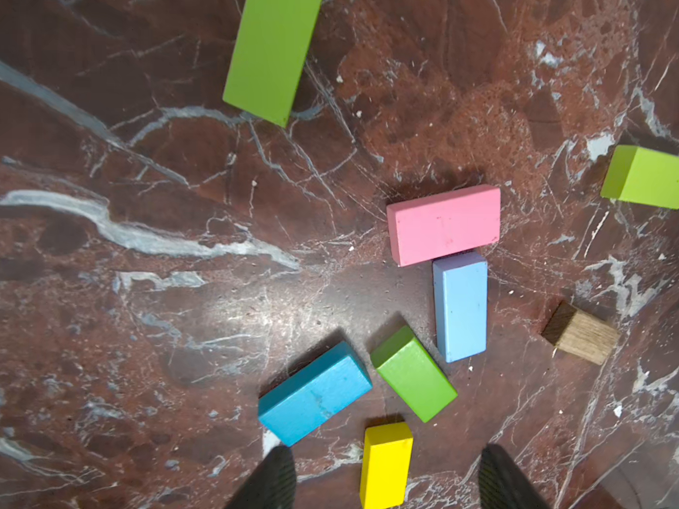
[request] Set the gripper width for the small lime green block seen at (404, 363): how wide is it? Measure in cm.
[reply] The small lime green block seen at (404, 363): about 2.9 centimeters.
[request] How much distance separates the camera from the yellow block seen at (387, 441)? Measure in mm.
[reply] I'd estimate 218 millimeters.
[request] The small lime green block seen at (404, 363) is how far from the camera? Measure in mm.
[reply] Roughly 198 millimeters.
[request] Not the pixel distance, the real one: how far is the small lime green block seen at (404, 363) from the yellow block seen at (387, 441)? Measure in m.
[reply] Roughly 0.057 meters in a straight line.
